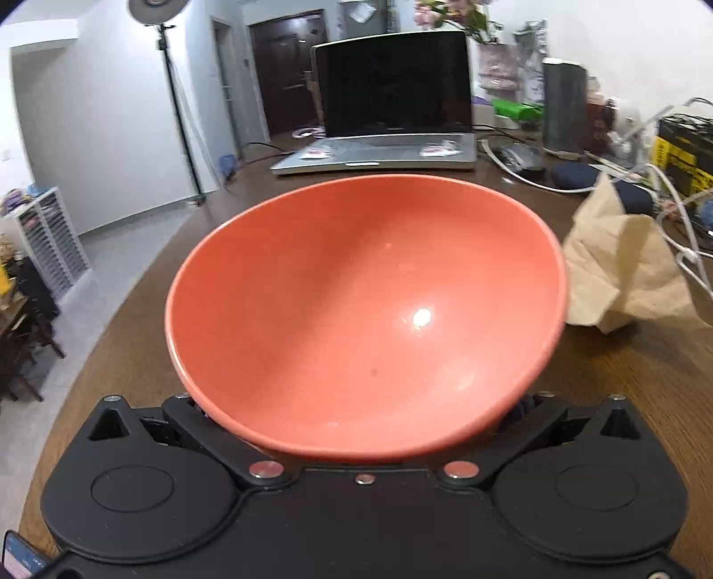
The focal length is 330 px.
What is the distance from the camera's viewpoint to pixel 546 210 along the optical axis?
12.60 inches

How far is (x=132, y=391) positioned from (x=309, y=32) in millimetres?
4747

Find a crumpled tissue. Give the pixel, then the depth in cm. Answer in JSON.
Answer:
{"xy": [624, 262], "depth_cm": 14.1}

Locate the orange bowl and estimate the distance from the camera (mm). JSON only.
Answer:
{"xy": [366, 307], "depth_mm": 176}

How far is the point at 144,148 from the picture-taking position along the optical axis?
2548 mm

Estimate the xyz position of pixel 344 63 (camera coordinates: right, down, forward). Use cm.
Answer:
(-4.1, -50.6, 59.7)

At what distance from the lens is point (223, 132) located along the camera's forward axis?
303.8 cm

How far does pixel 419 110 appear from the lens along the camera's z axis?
0.634 m

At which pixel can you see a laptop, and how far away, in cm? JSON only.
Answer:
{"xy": [383, 111], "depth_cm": 65.4}

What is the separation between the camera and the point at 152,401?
18.1 cm

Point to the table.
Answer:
(626, 389)

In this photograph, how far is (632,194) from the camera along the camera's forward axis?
30.3 cm

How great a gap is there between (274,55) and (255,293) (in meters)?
4.741

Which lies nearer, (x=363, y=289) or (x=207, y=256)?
(x=207, y=256)

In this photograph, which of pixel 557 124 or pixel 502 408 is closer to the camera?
pixel 502 408

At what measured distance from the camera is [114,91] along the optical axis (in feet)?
6.800

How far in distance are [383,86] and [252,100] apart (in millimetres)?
3846

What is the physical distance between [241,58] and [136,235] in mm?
2587

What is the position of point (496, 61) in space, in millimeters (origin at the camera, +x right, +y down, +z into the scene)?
(394, -694, 743)

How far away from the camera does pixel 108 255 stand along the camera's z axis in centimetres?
222.3

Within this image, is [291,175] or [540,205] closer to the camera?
[540,205]
